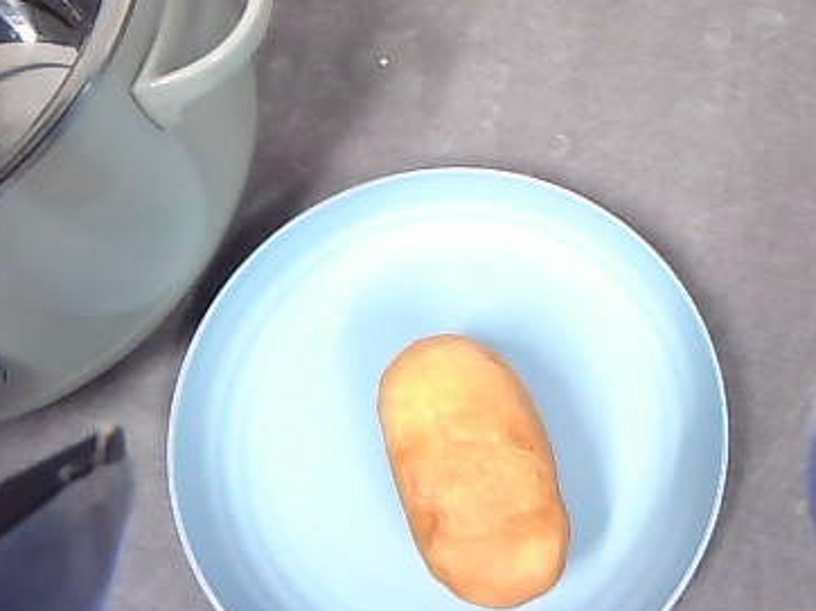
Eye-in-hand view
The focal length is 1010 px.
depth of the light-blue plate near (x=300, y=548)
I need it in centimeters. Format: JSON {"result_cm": 36.7}
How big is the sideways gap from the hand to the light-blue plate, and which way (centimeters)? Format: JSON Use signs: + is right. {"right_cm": -6.2}
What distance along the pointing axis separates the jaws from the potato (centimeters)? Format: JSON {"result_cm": 16.2}
